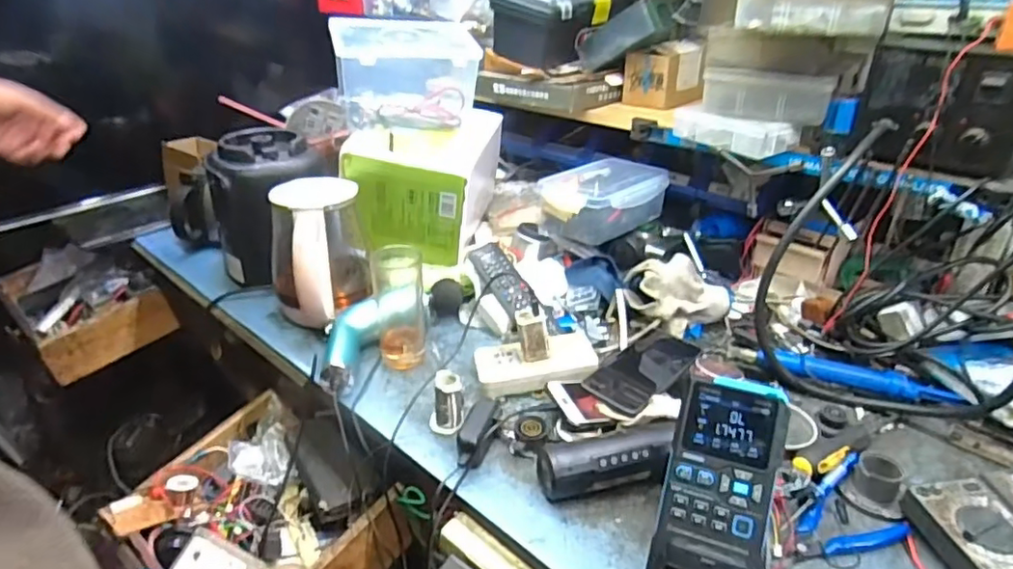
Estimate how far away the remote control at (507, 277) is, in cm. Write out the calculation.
Opposite edges: (483, 244), (537, 315)
Physical span across the line of sight ≈ 12.6 cm
Apparent span = sqrt((537 - 483)^2 + (315 - 244)^2) = 89 px
Focal length ≈ 600 px
Distance from the camera = focal length * physical span / apparent span = 600 * 12.6 / 89 = 84.9 cm
